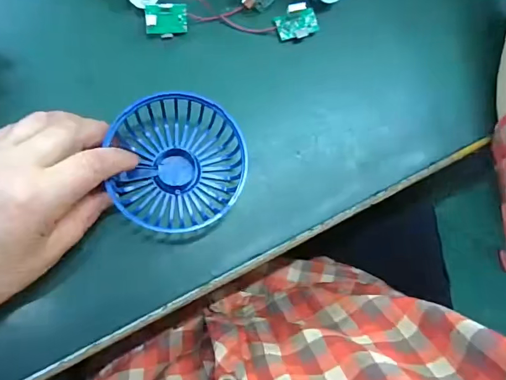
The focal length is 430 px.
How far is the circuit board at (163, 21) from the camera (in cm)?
31.2
